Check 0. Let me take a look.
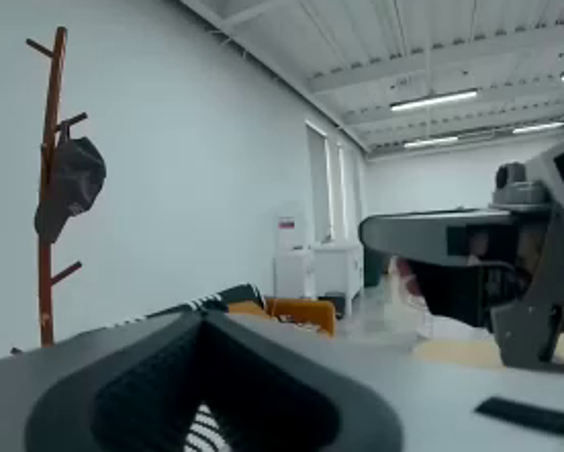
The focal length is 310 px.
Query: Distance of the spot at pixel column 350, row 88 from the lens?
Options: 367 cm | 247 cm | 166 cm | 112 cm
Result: 367 cm
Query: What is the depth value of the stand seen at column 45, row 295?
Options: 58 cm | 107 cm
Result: 58 cm
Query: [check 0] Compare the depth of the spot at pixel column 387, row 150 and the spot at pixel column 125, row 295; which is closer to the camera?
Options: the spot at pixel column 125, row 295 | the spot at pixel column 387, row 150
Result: the spot at pixel column 125, row 295
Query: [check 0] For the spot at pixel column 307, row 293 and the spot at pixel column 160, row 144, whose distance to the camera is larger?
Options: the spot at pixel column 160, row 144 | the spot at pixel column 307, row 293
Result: the spot at pixel column 307, row 293
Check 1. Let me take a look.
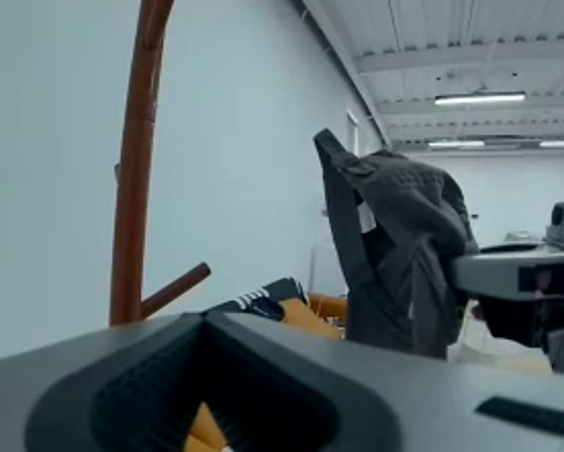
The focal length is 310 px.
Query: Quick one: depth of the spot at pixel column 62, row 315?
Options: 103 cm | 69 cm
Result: 69 cm
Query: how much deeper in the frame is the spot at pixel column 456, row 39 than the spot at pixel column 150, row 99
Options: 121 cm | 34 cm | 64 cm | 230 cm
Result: 230 cm
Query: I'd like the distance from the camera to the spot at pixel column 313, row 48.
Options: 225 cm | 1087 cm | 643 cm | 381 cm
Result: 225 cm
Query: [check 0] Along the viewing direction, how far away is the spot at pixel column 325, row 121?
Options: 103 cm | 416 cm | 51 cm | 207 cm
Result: 416 cm
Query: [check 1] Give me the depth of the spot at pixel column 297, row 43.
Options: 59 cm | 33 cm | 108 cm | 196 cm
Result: 196 cm
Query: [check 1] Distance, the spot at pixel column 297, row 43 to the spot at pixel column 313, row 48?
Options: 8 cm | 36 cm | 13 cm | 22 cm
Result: 36 cm
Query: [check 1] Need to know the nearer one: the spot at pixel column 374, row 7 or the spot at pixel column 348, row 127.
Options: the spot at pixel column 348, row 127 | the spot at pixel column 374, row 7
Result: the spot at pixel column 374, row 7
